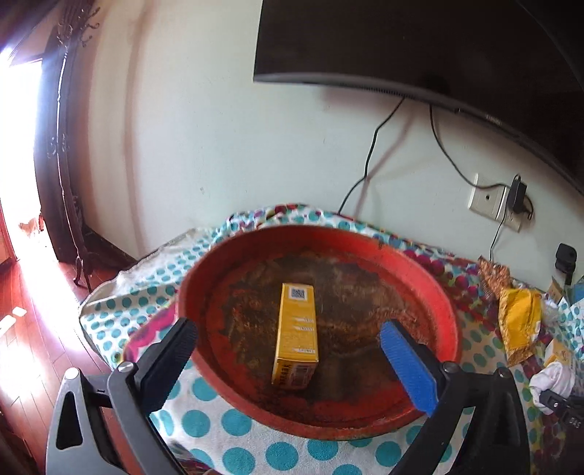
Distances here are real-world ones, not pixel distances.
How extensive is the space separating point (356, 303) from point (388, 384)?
121mm

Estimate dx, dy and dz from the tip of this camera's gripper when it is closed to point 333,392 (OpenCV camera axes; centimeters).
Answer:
(4.0, 9.1, 4.0)

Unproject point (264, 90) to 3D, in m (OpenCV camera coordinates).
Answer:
(-0.061, -0.412, 0.461)

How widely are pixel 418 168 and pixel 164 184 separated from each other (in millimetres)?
839

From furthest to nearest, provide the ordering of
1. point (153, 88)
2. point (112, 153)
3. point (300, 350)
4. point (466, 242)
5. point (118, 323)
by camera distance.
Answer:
point (112, 153), point (153, 88), point (466, 242), point (118, 323), point (300, 350)

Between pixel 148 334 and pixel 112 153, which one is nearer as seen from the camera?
pixel 148 334

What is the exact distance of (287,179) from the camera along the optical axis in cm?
55.1

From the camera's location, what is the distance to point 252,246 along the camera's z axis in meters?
0.344

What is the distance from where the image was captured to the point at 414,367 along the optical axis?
0.230 feet

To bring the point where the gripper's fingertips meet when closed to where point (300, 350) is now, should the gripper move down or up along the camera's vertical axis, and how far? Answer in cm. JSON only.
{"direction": "down", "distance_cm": 3.7}

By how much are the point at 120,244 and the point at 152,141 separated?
2.744 feet

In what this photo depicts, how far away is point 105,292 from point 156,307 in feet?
0.504

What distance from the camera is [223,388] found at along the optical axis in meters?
0.130

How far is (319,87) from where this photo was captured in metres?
0.411

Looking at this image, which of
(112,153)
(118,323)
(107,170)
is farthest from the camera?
(107,170)

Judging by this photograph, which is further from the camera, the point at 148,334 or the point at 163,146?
the point at 163,146

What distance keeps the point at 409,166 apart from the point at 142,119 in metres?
0.970

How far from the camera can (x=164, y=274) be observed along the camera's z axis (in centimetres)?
51.5

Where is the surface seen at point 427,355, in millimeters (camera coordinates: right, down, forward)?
(56, 42, 71)

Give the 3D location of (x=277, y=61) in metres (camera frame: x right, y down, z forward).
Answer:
(-0.021, -0.379, 0.327)

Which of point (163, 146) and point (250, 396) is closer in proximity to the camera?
point (250, 396)

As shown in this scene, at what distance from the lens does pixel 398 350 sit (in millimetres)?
87

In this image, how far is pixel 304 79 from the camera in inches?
13.33

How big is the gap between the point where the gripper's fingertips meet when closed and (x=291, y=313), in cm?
5.7

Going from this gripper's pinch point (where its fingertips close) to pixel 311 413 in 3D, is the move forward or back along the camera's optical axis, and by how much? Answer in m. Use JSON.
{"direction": "forward", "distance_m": 0.022}

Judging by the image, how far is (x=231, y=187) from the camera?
0.631m

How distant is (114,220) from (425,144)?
5.093 feet
